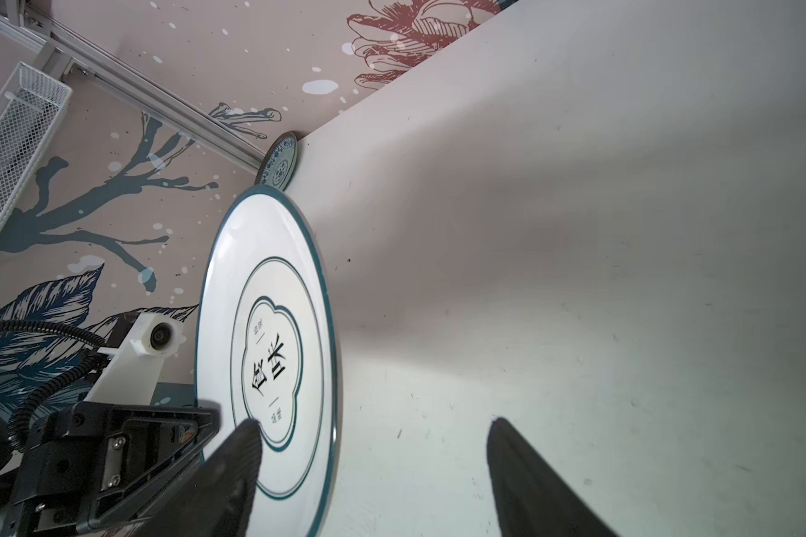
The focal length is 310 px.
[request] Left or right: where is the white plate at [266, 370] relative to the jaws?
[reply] left
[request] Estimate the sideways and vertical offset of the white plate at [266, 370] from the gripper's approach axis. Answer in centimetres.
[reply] left 6 / down 4
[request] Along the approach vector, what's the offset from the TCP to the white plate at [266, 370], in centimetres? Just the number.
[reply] 7
